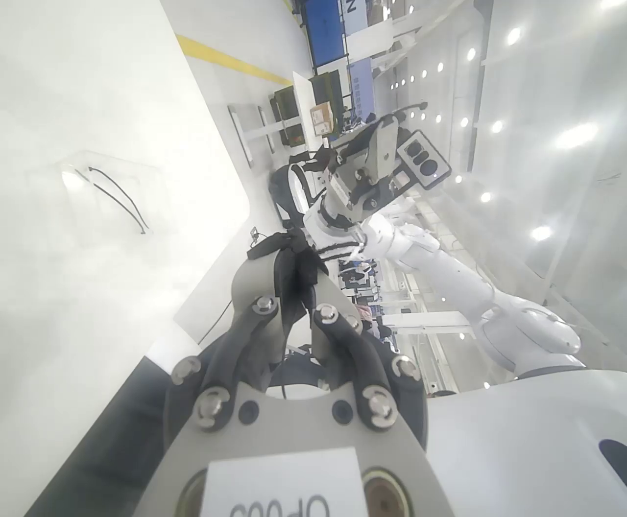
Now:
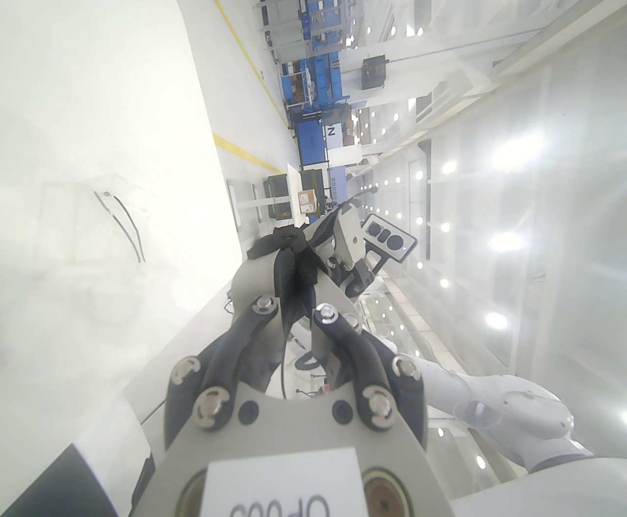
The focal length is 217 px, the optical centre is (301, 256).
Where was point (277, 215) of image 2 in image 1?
[290, 140]
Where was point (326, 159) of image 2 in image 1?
[345, 52]
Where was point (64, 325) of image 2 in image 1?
[95, 294]
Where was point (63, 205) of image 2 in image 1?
[51, 191]
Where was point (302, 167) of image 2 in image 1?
[316, 70]
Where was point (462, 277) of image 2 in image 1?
[509, 189]
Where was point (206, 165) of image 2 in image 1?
[187, 104]
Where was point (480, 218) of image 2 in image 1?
[547, 108]
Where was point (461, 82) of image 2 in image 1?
out of view
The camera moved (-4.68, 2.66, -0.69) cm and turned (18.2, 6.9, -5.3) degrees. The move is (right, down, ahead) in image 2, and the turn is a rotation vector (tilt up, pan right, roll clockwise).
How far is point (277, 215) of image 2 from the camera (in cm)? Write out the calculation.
In image 1: (290, 140)
Lens distortion: small
Without the rotation = (290, 140) rotated by (-18.2, -6.9, 5.3) degrees = (273, 216)
Shift in x = 273 − 277 = -4 px, too small to triangulate
Estimated depth ≈ 324.9 cm
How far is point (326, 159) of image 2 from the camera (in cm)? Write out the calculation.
In image 1: (345, 52)
Lens distortion: small
Without the rotation = (345, 52) rotated by (-18.2, -6.9, 5.3) degrees = (324, 159)
Shift in x = 324 − 326 = -2 px, too small to triangulate
Estimated depth ≈ 578.8 cm
